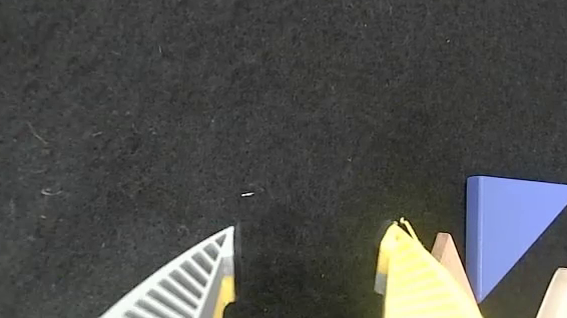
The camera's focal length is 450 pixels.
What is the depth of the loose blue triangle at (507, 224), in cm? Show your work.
True size ≈ 3.2 cm
Edges: (466, 188), (531, 246)
Size in the image = √((531 - 466)² + (246 - 188)²) = 87 px
Depth = focal length × true size / size in the image = 450 × 3.2 / 87 = 16.6 cm
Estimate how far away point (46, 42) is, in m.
0.15
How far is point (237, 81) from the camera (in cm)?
16.1
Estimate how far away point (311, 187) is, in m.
0.16
